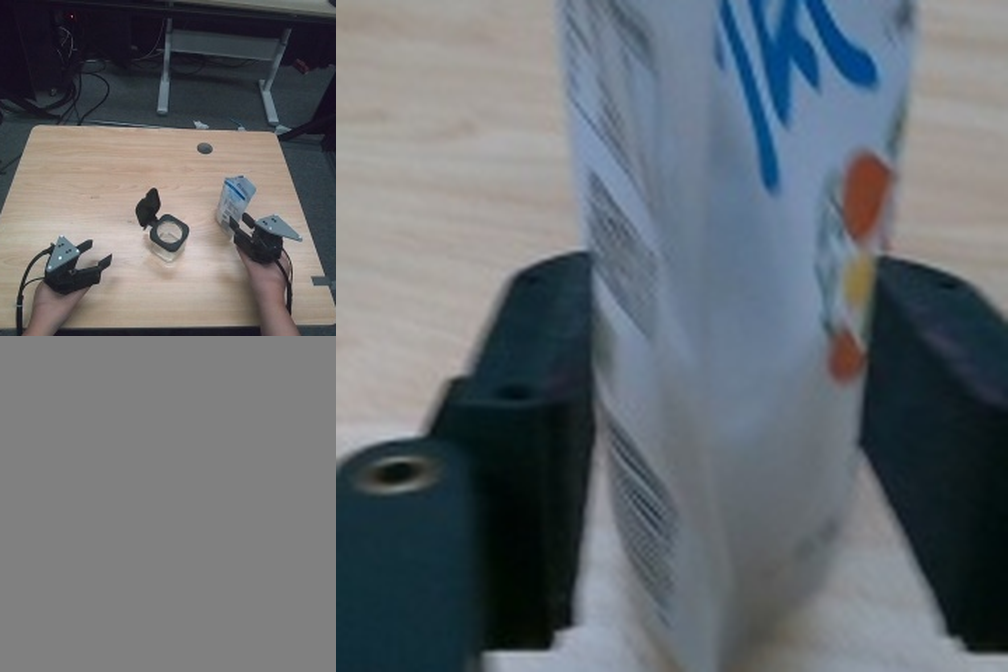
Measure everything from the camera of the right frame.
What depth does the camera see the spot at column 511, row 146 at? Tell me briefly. Approximately 27.6cm.
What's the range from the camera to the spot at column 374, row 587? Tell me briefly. Maybe 5.9cm.
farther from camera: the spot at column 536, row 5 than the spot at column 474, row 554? Yes
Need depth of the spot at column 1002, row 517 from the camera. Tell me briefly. Estimated at 7.6cm.
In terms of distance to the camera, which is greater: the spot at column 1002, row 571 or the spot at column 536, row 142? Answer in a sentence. It's the spot at column 536, row 142.
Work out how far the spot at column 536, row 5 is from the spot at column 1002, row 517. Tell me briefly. Around 31.7cm.
